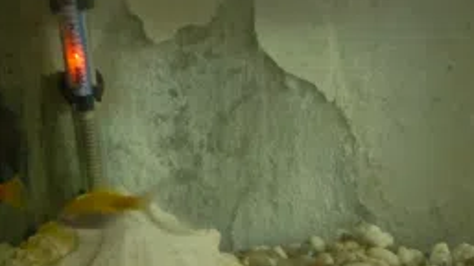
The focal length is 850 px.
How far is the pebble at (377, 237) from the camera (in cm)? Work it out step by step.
Edge pixels: (359, 226), (391, 246)
Actual size ≈ 3.2 cm
Apparent size = √((391 - 359)² + (246 - 226)²) = 38 px
Distance from the camera = focal length · actual size / apparent size = 850 · 3.2 / 38 = 71.6 cm
